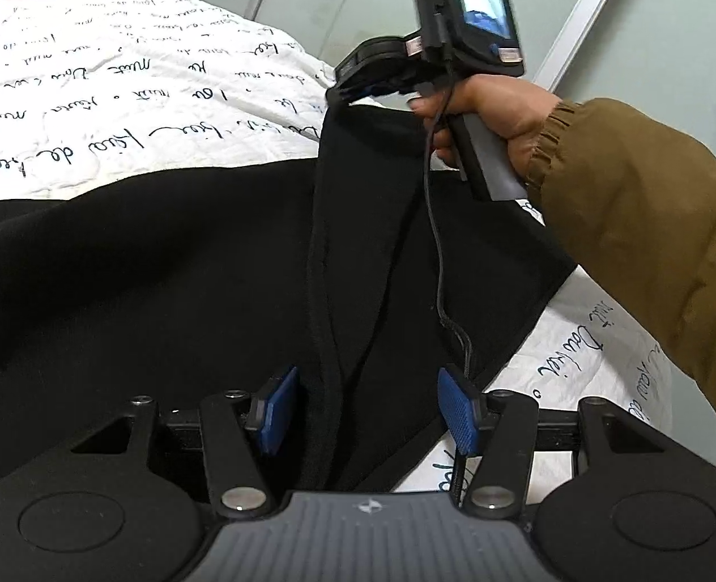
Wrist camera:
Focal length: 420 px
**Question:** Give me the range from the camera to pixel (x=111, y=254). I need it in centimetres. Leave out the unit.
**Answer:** 14.5

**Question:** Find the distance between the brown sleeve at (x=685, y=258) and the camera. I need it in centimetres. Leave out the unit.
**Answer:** 16.6

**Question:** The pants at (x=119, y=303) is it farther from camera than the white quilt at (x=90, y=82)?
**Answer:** no

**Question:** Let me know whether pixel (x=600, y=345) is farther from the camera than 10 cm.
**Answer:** yes

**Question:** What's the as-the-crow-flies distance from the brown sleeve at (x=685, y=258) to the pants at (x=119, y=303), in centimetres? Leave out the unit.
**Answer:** 25.7

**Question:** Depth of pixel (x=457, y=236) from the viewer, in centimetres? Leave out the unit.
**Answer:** 27.8

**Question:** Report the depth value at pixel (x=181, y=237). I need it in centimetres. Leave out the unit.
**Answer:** 17.4

